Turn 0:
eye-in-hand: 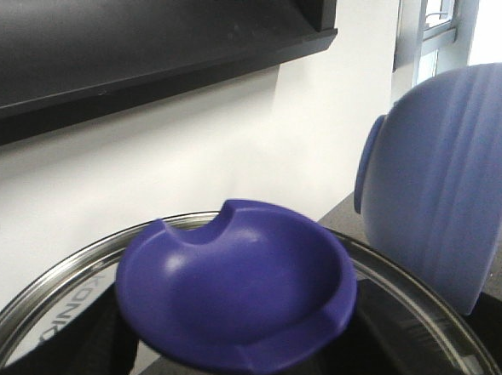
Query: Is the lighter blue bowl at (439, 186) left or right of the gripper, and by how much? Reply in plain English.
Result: 10.4 centimeters right.
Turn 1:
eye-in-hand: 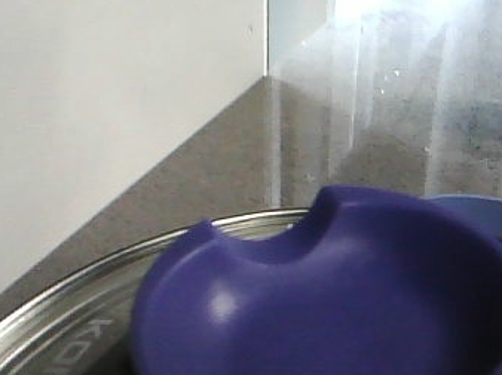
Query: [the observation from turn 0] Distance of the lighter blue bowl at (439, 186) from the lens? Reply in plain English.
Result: Looks like 21.1 centimeters.
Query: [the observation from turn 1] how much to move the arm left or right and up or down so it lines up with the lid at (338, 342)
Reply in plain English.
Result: Shift 0.0 centimeters right and 1.0 centimeters up.
